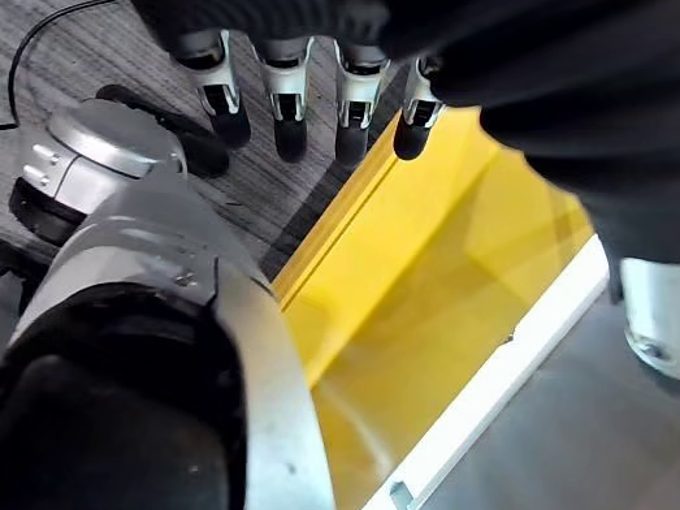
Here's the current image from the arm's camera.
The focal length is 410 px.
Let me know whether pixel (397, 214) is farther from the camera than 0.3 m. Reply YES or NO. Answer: YES
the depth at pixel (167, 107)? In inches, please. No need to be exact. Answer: about 23 in
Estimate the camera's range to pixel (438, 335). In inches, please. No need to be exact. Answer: about 26 in
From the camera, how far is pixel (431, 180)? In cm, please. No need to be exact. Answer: about 55 cm
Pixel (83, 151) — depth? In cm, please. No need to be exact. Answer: about 27 cm
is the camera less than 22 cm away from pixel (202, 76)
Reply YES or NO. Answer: YES
